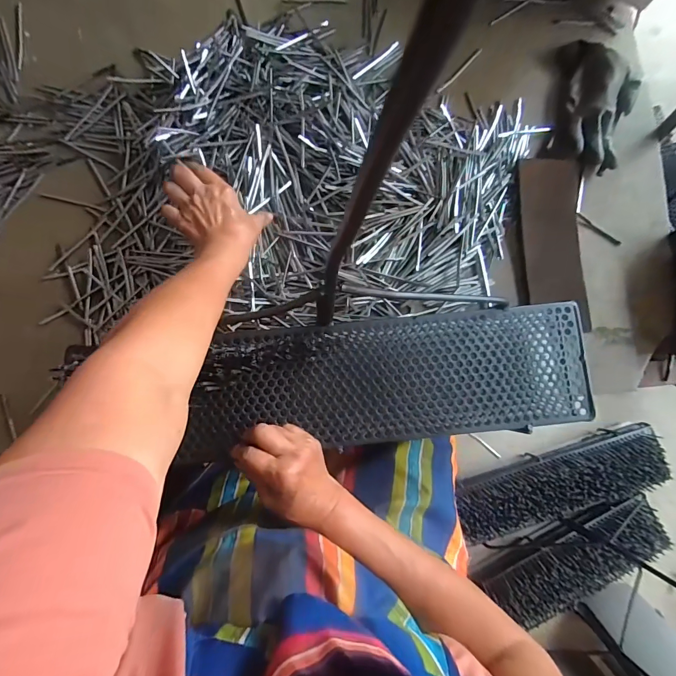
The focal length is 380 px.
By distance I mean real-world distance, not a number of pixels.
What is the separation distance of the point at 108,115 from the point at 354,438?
576mm

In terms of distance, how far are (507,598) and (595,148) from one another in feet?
3.10

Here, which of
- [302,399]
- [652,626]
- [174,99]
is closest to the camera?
[302,399]

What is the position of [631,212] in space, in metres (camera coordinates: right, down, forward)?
(0.432, -0.184, 0.561)

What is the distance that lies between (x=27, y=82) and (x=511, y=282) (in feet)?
2.51

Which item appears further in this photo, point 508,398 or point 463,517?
point 463,517

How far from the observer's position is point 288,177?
53.7cm

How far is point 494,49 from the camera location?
0.59 meters

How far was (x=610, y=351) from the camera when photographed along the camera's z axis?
0.54 metres

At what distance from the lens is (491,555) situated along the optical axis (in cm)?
95.5

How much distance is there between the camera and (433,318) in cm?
45.6

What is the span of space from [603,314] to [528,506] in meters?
0.56

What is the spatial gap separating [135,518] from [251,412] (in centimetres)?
25.2

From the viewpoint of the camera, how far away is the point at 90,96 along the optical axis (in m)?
0.55

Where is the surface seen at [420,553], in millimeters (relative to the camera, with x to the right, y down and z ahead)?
(86, 225, 397)

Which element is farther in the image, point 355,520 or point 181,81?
point 181,81

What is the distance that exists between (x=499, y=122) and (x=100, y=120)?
591 millimetres

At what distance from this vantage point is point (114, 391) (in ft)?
0.74

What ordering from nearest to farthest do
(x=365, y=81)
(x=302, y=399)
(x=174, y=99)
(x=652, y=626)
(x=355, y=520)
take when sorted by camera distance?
(x=355, y=520), (x=302, y=399), (x=174, y=99), (x=365, y=81), (x=652, y=626)

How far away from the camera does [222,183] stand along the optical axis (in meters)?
0.46

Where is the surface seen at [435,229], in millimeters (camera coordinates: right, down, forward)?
(137, -153, 537)

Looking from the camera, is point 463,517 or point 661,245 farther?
point 463,517

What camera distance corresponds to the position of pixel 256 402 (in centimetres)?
44.0
